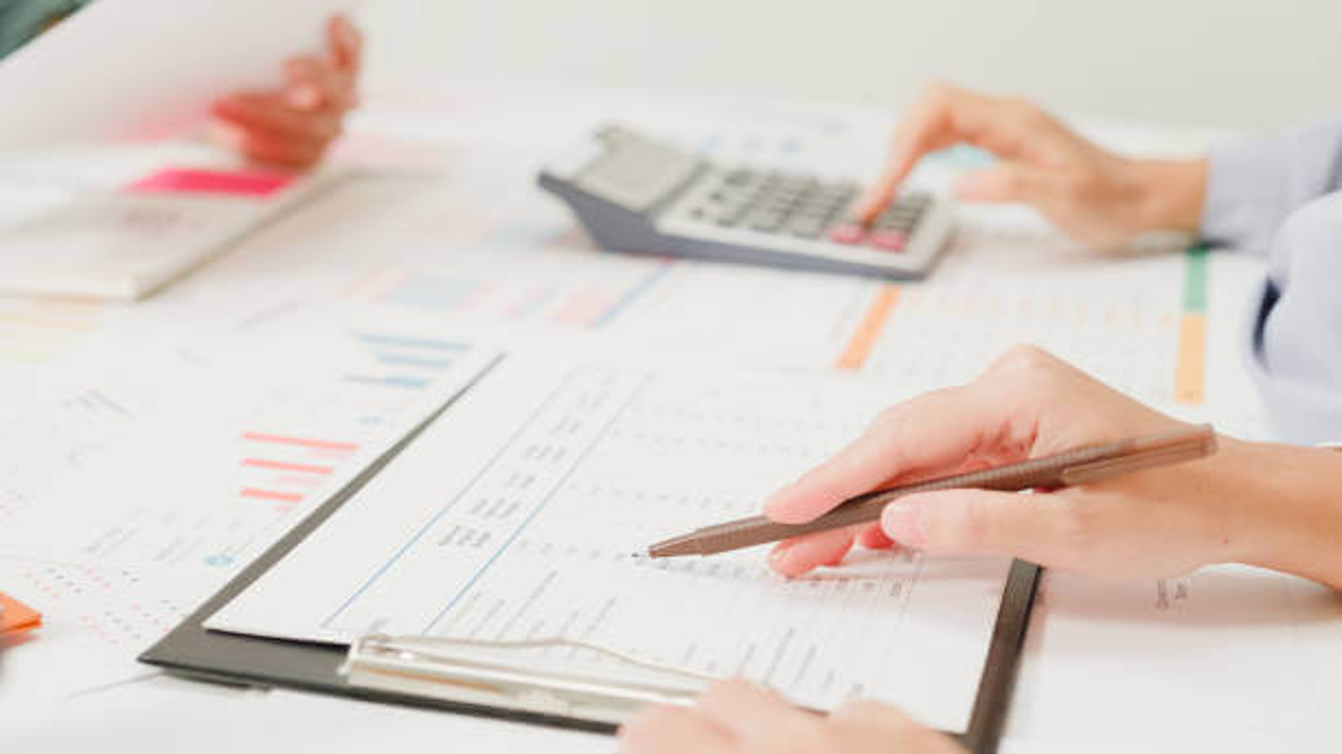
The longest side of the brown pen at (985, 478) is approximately 156 mm.
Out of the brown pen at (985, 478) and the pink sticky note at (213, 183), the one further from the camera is the pink sticky note.
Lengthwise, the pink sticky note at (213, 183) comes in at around 69 mm.
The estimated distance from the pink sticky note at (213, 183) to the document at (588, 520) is 381 mm.
